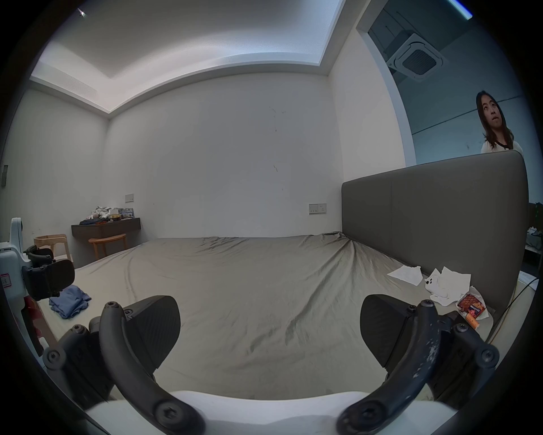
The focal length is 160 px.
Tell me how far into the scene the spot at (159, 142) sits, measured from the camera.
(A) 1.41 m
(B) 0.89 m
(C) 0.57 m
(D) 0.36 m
(A) 1.41 m
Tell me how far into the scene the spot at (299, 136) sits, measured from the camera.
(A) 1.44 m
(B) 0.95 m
(A) 1.44 m
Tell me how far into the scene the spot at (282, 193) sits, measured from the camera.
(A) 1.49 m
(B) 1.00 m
(A) 1.49 m
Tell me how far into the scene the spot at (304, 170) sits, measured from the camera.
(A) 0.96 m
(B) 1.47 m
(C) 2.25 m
(B) 1.47 m
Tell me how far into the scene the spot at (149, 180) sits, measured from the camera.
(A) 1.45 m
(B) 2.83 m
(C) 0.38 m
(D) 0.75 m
(A) 1.45 m
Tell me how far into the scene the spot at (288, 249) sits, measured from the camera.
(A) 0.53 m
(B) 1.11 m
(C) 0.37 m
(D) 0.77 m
(B) 1.11 m
